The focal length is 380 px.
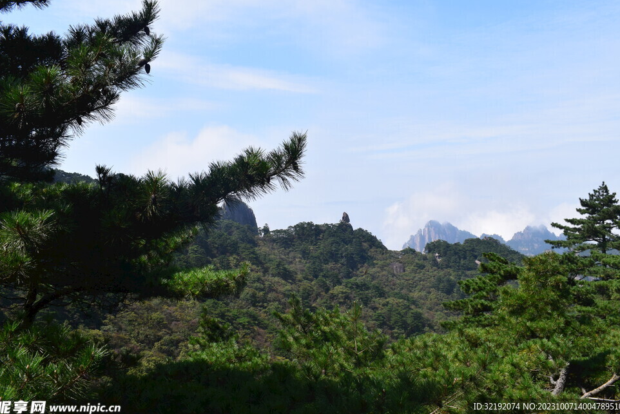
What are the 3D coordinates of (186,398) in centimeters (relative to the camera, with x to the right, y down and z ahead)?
(-115, 179, 358)

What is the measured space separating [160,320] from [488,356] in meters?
27.0

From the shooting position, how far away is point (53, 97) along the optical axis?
3995mm

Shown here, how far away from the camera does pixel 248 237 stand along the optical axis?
62.7 metres

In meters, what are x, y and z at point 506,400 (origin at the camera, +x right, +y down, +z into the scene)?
(2.02, 1.99, 3.89)

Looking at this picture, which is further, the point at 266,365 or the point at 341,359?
the point at 341,359

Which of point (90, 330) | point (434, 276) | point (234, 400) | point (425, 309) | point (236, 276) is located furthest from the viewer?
point (434, 276)

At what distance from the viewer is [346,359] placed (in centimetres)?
715

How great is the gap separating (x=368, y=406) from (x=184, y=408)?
5.41 feet

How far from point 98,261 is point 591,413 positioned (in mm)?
5397

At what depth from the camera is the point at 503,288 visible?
315 inches

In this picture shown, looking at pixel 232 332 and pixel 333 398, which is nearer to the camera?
pixel 333 398

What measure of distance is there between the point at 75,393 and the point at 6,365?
1.48 feet

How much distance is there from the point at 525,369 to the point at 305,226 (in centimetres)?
6874

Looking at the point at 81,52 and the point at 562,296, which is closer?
the point at 81,52

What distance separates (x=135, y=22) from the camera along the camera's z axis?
586cm

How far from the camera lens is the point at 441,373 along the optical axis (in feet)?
13.0

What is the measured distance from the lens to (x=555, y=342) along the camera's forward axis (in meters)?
5.11

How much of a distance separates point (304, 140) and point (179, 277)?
7.80 feet

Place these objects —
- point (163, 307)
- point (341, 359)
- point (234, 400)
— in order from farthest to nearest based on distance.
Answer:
1. point (163, 307)
2. point (341, 359)
3. point (234, 400)

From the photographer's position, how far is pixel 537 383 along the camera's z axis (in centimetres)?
493

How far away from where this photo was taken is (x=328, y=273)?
2266 inches

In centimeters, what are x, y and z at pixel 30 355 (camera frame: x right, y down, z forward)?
(-186, 99, 256)
